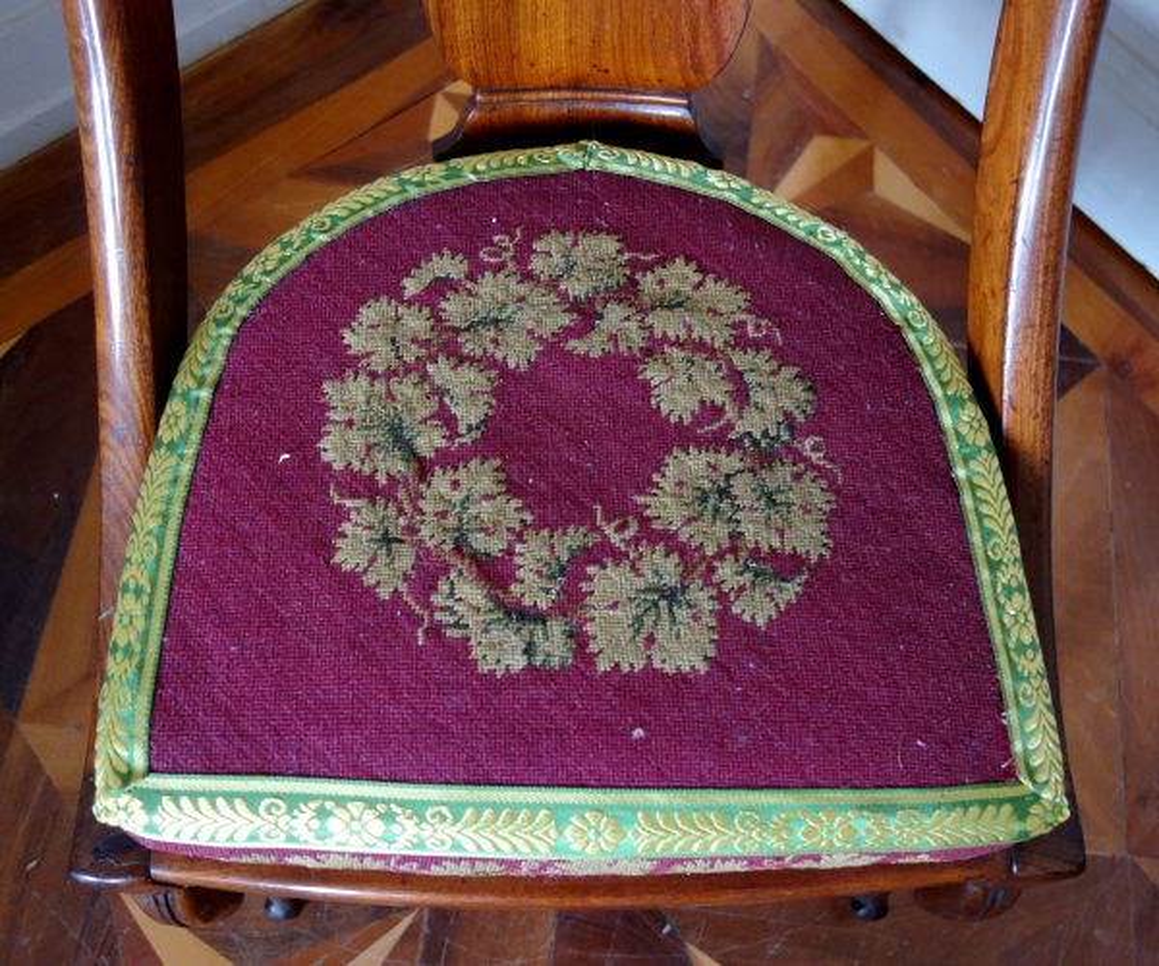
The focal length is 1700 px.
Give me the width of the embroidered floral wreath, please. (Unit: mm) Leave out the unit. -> 257
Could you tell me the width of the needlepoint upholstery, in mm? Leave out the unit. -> 424
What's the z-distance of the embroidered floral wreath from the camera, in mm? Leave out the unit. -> 827
